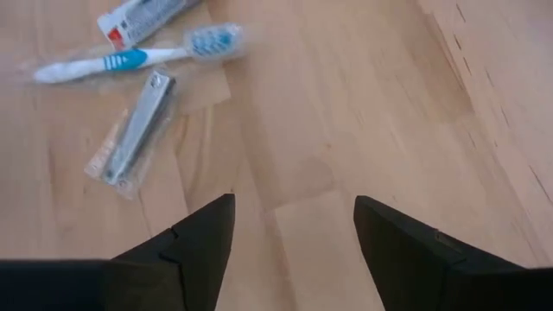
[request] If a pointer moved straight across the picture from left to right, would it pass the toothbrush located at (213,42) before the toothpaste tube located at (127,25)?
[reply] No
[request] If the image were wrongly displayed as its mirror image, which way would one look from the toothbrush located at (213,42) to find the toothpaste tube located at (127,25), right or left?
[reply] Right
